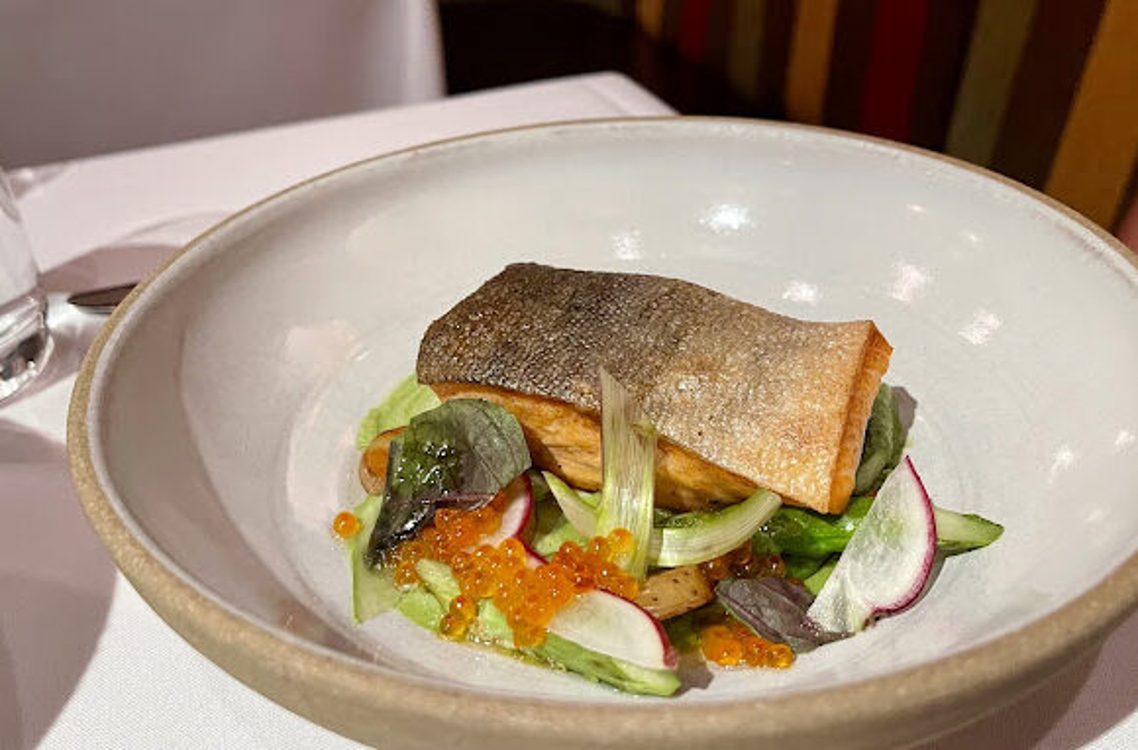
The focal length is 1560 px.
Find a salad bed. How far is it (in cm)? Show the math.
Pixel: (622, 546)
Endpoints: (334, 523), (993, 540)
Span in the image = sqrt((993 - 334)^2 + (540 - 523)^2) = 659 px
Actual span ≈ 15.4 cm
Distance from the camera = focal length * actual span / span in the image = 1560 * 15.4 / 659 = 36.5 cm
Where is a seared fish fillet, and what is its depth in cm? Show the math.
Pixel: (675, 374)
Endpoints: (428, 330), (864, 425)
Span in the image = sqrt((864 - 428)^2 + (425 - 330)^2) = 446 px
Actual span ≈ 11.3 cm
Distance from the camera = focal length * actual span / span in the image = 1560 * 11.3 / 446 = 39.5 cm
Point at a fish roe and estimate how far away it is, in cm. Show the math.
Pixel: (511, 572)
Endpoints: (391, 558), (638, 586)
Span in the image = sqrt((638 - 391)^2 + (586 - 558)^2) = 249 px
Actual span ≈ 5.7 cm
Distance from the camera = focal length * actual span / span in the image = 1560 * 5.7 / 249 = 35.7 cm
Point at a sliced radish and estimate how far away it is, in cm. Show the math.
Pixel: (881, 556)
Endpoints: (838, 631), (923, 483)
Span in the image = sqrt((923 - 838)^2 + (631 - 483)^2) = 171 px
Actual span ≈ 3.8 cm
Distance from the camera = focal length * actual span / span in the image = 1560 * 3.8 / 171 = 34.7 cm
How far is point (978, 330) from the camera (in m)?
0.416
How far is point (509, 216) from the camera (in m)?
0.468
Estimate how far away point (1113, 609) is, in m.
0.293
